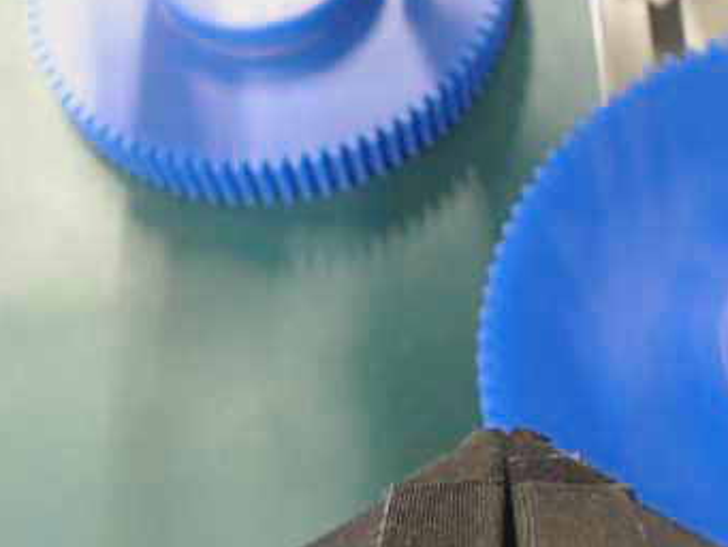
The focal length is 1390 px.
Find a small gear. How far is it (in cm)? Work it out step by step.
Location: (265, 60)
Endpoints: (37, 53), (498, 53)
Span in pixels = 498 - 37 = 461 px
Actual span: about 11.2 cm
Distance = focal length * actual span / span in pixels = 1390 * 11.2 / 461 = 33.8 cm
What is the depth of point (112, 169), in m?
0.340
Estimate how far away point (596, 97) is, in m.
0.339
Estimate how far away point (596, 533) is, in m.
0.116
